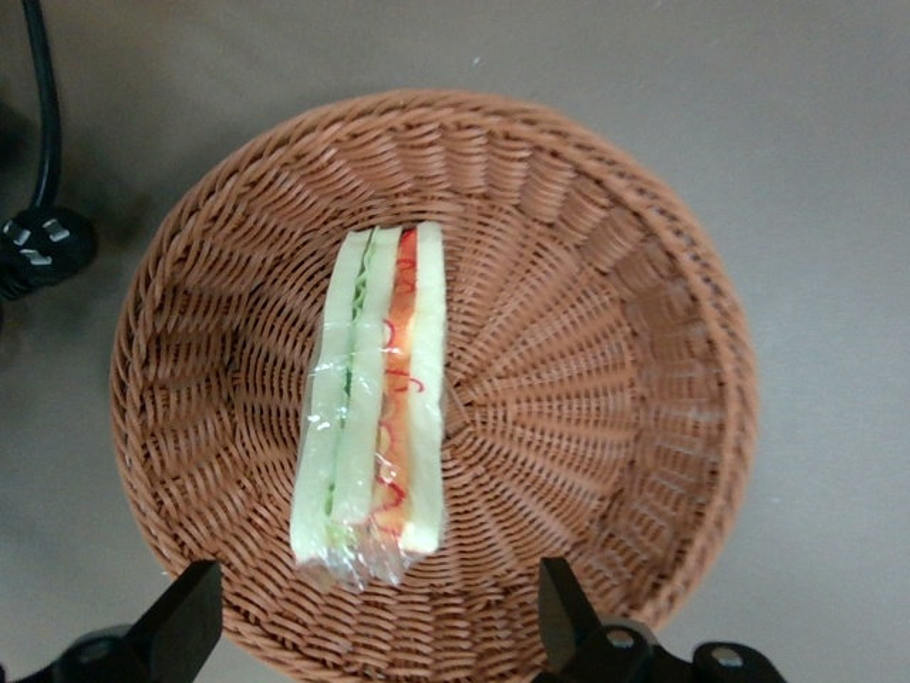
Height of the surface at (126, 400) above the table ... 4.1 cm
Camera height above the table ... 27.4 cm
